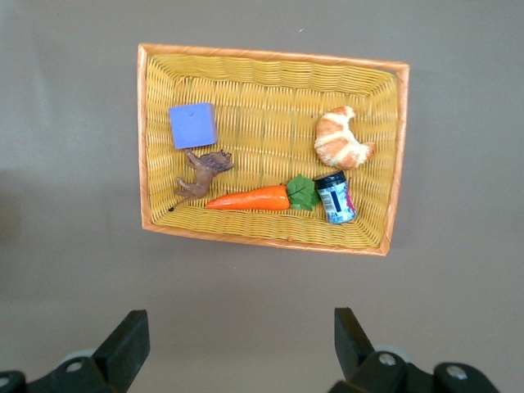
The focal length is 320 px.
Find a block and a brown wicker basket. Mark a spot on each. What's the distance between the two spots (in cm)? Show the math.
Block: at (193, 126), depth ≈ 47.3 cm
Brown wicker basket: at (270, 97), depth ≈ 51.7 cm
Offset across the image ≈ 12.9 cm
Depth offset = 51.7 - 47.3 = 4.4 cm
Straight-line distance = √(offset across the image² + depth offset²) = √(12.9² + 4.4²) = 13.6 cm
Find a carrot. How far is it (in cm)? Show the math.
Location: (272, 196)
Edges: (219, 197), (287, 197)
Size in the image = 287 - 219 = 68 px
Real size ≈ 11.7 cm
Distance from the camera = focal length · real size / size in the image = 320 · 11.7 / 68 = 55.1 cm
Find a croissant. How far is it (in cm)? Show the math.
Location: (337, 147)
Edges: (324, 115), (356, 166)
Size in the image = √((356 - 324)² + (166 - 115)²) = 60 px
Real size ≈ 9.3 cm
Distance from the camera = focal length · real size / size in the image = 320 · 9.3 / 60 = 49.6 cm
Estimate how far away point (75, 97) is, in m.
0.544
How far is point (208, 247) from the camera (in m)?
0.569
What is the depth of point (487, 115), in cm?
50.0
